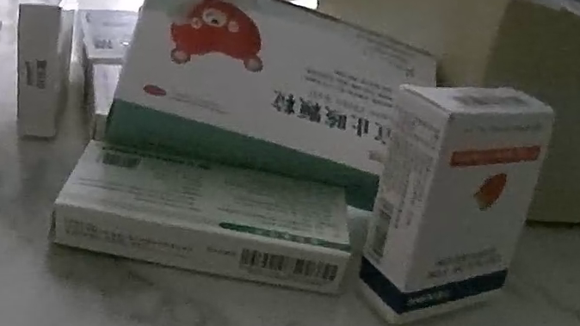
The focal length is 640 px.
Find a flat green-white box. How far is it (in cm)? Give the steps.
Position in the image: (199, 221)
Edges: (59, 191), (350, 244)
Span in pixels = √((350 − 59)² + (244 − 191)²) = 296 px
Real span ≈ 11.2 cm
Distance = focal length × real span / span in pixels = 640 × 11.2 / 296 = 24.2 cm
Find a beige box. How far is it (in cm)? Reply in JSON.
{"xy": [569, 88], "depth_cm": 28.0}
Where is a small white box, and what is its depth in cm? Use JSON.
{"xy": [457, 191], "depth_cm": 21.8}
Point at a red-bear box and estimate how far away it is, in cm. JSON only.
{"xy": [268, 70], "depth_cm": 26.2}
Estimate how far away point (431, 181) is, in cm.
21.0
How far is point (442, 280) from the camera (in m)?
0.238
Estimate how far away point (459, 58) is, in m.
0.284
